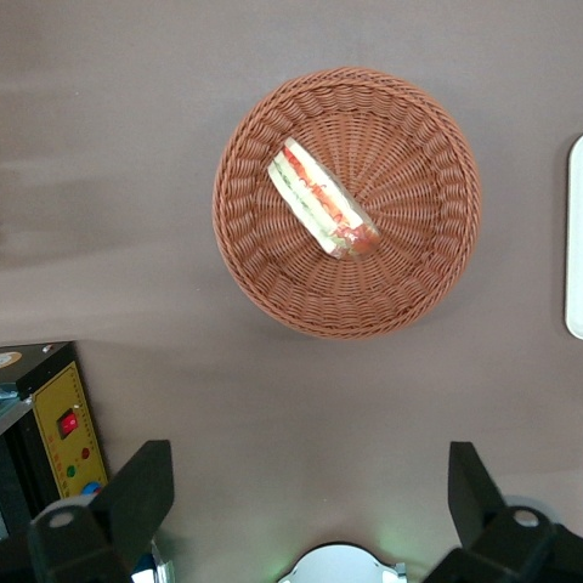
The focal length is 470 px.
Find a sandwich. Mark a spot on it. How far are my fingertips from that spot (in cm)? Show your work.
Where the fingertips would meet: pixel (314, 448), depth ~ 16.3 cm
Sandwich: pixel (323, 201), depth ~ 46.0 cm
Forward = object depth - fingertip depth = 46.0 - 16.3 = 29.7 cm
Right of the fingertips ~ -1.3 cm
Down from the fingertips ~ -14.7 cm
Straight-line distance = sqrt(forward**2 + right**2 + down**2) = sqrt(29.7**2 + (-1.3)**2 + (-14.7)**2) = 33.2 cm
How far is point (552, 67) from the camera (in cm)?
52.9
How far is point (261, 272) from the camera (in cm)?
55.2
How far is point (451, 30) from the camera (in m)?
0.515
